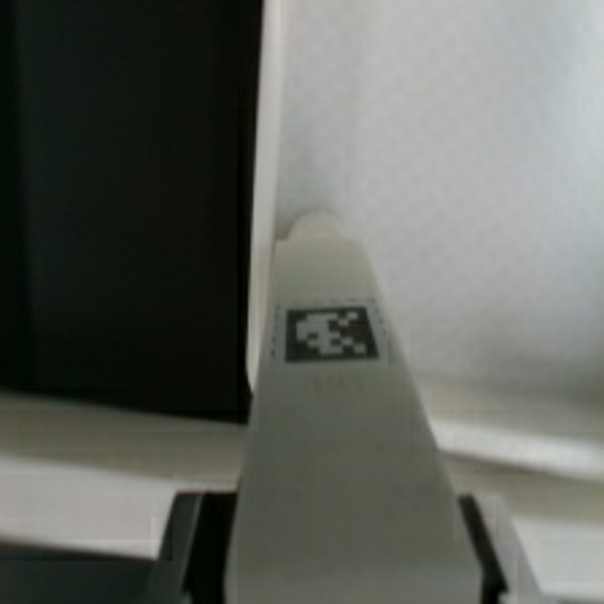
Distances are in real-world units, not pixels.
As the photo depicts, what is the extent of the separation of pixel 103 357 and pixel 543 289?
0.187 meters

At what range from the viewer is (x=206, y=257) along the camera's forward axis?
0.179 metres

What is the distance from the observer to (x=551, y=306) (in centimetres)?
17.5

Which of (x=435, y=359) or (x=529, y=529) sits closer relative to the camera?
(x=529, y=529)

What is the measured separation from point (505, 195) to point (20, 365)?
210mm

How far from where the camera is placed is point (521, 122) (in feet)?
0.538

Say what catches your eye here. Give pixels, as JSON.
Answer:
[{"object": "leg", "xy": [338, 446]}]

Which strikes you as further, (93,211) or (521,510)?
(93,211)

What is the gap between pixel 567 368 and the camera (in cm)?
18.0

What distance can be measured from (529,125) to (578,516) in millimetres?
88

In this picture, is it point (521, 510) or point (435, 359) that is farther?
point (435, 359)

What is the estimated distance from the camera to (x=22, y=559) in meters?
0.205

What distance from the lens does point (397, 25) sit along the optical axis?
0.159 meters

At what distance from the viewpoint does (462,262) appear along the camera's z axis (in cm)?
17.4

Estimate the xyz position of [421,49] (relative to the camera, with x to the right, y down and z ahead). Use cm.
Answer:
(4.3, -5.2, 16.0)

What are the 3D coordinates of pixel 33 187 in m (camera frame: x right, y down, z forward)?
(-0.112, -0.025, 0.176)

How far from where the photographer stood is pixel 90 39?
166 mm

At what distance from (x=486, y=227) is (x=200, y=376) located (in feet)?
0.410
